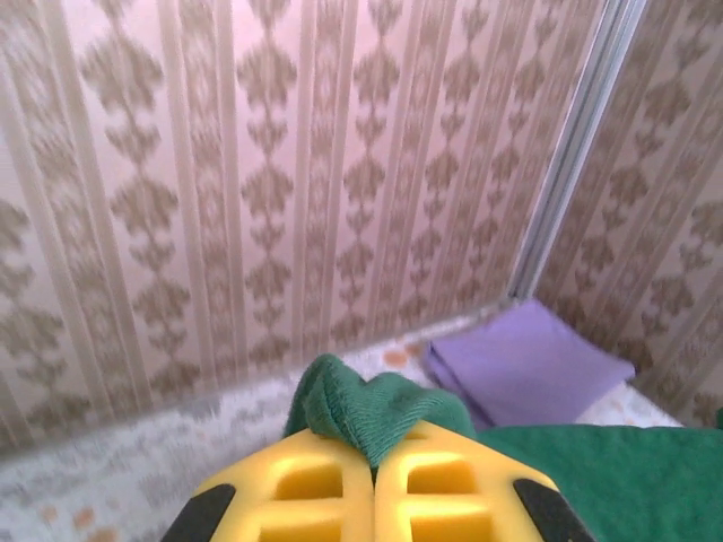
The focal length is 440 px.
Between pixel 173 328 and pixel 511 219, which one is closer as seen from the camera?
pixel 173 328

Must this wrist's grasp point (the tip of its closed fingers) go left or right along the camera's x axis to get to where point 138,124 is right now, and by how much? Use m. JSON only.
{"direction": "left", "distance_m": 0.230}

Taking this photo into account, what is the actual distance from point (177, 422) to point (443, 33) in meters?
0.622

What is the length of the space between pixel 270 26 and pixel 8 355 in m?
0.464

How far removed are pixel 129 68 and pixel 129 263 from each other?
0.213m

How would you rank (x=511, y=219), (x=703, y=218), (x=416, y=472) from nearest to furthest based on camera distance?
(x=416, y=472) < (x=703, y=218) < (x=511, y=219)

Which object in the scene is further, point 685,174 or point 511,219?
point 511,219

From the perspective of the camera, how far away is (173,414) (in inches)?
23.71

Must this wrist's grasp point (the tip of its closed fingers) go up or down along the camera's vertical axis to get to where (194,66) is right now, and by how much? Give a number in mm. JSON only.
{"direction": "up", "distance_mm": 240}

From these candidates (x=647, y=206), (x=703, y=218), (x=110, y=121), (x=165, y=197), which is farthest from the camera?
(x=647, y=206)

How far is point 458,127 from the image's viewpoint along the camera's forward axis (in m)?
0.654

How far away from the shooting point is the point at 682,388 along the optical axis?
72.2 centimetres

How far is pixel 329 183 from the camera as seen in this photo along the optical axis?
0.591 m

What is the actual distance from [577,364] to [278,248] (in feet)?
1.684

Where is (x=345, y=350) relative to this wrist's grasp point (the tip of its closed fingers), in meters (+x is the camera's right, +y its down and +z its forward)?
(-0.037, 0.102, 0.669)

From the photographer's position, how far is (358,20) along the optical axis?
496 millimetres

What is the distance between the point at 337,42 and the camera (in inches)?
19.53

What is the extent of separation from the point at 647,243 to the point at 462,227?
11.97 inches

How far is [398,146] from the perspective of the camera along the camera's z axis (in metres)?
0.616

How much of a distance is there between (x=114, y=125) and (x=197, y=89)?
0.088 metres

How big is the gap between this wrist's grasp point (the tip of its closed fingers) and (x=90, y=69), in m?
0.449

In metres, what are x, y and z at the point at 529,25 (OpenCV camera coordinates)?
(0.234, -0.352, 0.623)

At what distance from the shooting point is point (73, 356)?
0.530 metres

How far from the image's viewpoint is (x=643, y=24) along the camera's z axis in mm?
669

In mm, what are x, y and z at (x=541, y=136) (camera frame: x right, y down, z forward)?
(307, -237, 763)

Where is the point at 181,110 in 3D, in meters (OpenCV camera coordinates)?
(-0.190, -0.167, 0.451)

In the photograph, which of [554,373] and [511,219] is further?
[511,219]
